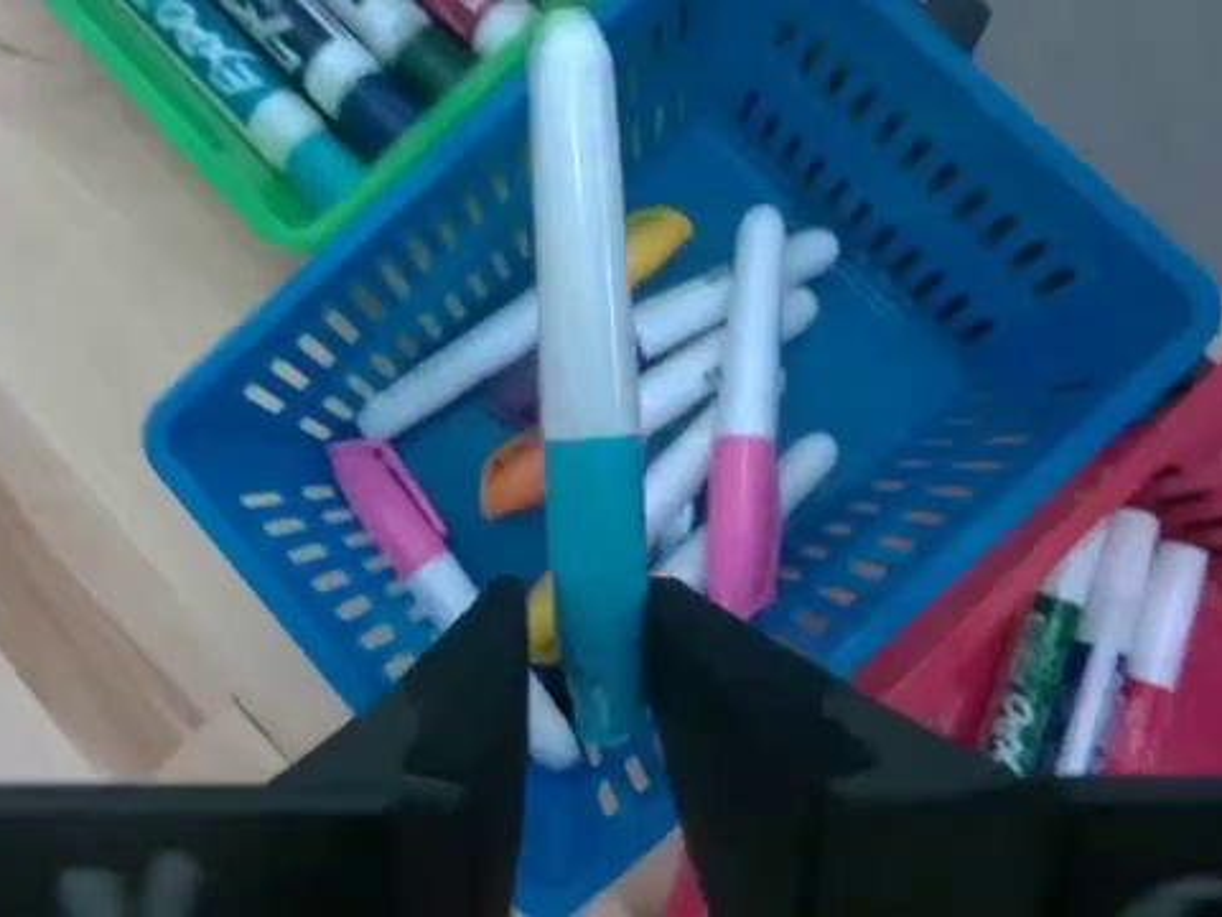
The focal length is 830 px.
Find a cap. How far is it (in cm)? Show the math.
Pixel: (1174, 587)
Edges: (1148, 681), (1185, 546)
Size in pixels = sqrt((1185 - 1148)**2 + (681 - 546)**2) = 140 px
Physical size ~ 2.9 cm
Distance from the camera = focal length * physical size / size in pixels = 830 * 2.9 / 140 = 17.2 cm
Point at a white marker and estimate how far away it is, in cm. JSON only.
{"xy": [1134, 526], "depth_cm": 17.3}
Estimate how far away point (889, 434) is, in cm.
18.7
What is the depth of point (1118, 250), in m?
0.138
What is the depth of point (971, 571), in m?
0.140
